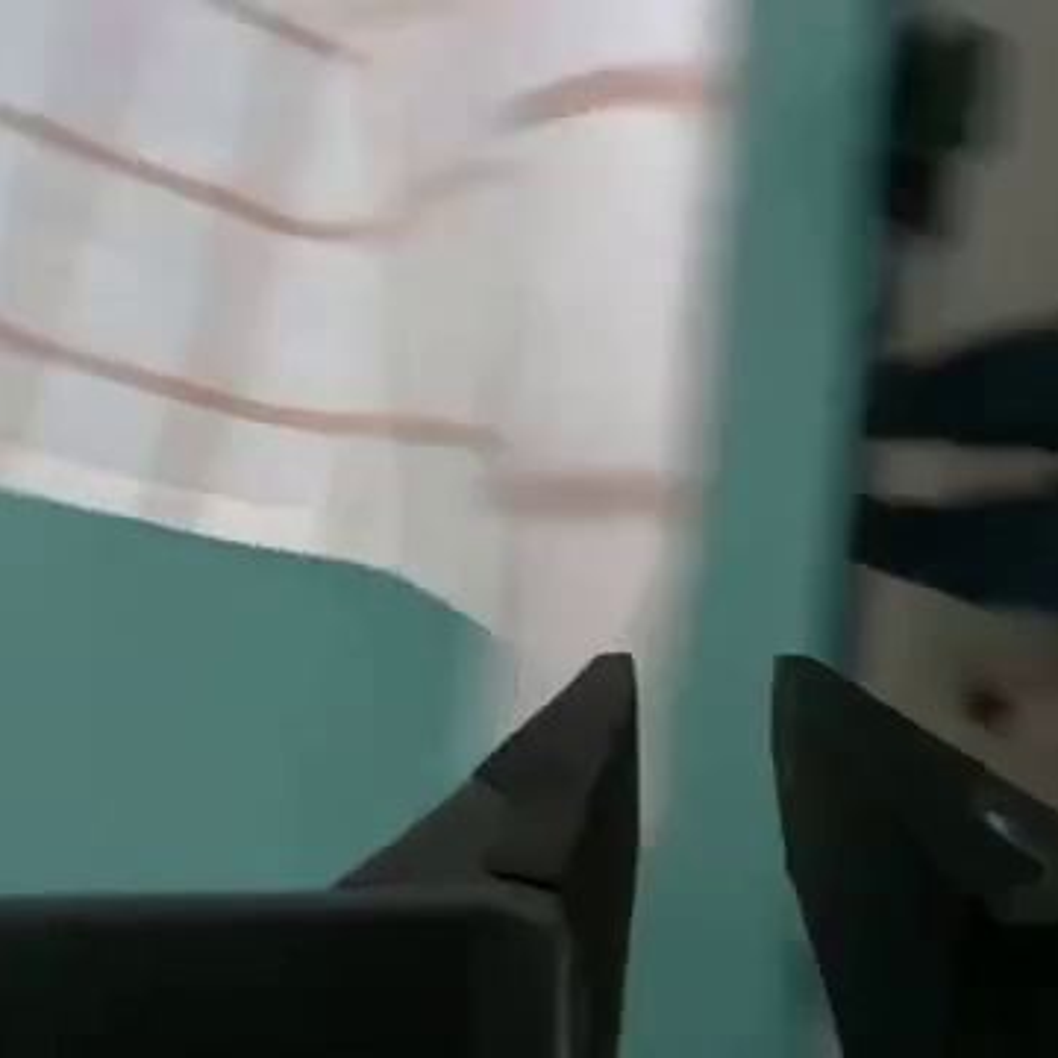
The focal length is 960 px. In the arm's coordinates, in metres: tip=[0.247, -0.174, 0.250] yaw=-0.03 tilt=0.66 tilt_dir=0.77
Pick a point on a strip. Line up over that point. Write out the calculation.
Strip: at (427, 430)
Going straight down, the gripper lands at: (308, 659)
Gap right in the picture ≈ 0.037 m
Gap up in the picture ≈ 0.081 m
Picture right, in the arm's axes = (cos(yaw), sin(yaw)) = (cos(-0.03), sin(-0.03)) = (1.000, -0.030)
Picture up, in the arm's axes = (-sin(yaw), cos(yaw)) = (0.030, 1.000)
Move = gap right * picture right + gap up * picture up = 0.037 * (1.000, -0.030) + 0.081 * (0.030, 1.000) = (0.039, 0.080) m
Goal = tip + move = (0.247, -0.174) + (0.039, 0.080) = (0.286, -0.094) m
Length of the move = sqrt(0.039^2 + 0.080^2) = 0.089 m
Lined up already (within 0.02 m)? 0.089 >= 0.02, so no
